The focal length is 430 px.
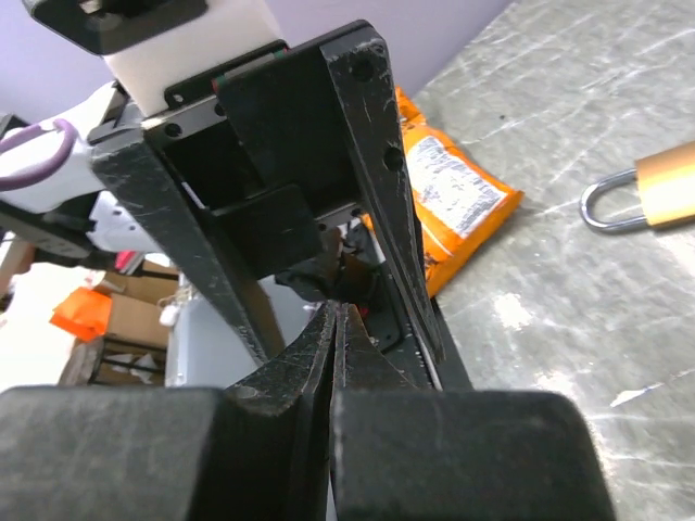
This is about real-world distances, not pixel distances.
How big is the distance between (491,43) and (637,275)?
0.390m

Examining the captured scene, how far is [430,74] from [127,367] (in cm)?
214.0

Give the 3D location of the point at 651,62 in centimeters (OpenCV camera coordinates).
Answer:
(28.9, -19.1, 41.2)

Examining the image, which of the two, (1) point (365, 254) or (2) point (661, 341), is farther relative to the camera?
(1) point (365, 254)

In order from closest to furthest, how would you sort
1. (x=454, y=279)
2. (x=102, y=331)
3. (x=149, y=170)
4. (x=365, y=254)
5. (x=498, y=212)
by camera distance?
(x=149, y=170) → (x=498, y=212) → (x=454, y=279) → (x=365, y=254) → (x=102, y=331)

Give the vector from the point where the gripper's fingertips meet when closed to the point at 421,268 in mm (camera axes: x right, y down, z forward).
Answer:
(31, -14, 16)

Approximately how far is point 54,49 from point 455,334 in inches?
24.76

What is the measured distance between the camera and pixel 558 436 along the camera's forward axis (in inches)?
1.23

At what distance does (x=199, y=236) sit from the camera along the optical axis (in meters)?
0.155

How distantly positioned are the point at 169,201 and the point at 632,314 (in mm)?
354

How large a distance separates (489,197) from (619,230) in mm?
122

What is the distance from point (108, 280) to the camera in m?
2.249

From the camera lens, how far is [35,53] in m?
0.560

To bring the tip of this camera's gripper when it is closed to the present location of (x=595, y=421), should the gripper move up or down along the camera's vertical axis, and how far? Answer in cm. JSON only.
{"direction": "down", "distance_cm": 11.0}

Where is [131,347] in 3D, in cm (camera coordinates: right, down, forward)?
(-111.9, 44.9, 212.3)

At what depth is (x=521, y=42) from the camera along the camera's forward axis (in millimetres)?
544

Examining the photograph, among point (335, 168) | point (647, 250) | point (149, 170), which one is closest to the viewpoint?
point (149, 170)

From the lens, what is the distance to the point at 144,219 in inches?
5.90

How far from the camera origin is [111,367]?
2110 mm

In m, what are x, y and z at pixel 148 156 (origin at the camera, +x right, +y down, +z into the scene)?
(-0.069, -0.034, 0.141)

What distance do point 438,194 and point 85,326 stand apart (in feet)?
6.999

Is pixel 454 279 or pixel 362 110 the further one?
pixel 454 279

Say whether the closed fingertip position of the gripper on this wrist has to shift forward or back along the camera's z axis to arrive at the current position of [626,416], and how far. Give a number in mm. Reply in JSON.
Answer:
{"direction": "forward", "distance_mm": 171}

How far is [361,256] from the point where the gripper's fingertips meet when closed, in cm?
43.6

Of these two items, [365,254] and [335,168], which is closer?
[335,168]

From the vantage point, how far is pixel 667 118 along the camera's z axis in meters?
0.381

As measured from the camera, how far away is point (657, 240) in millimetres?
350
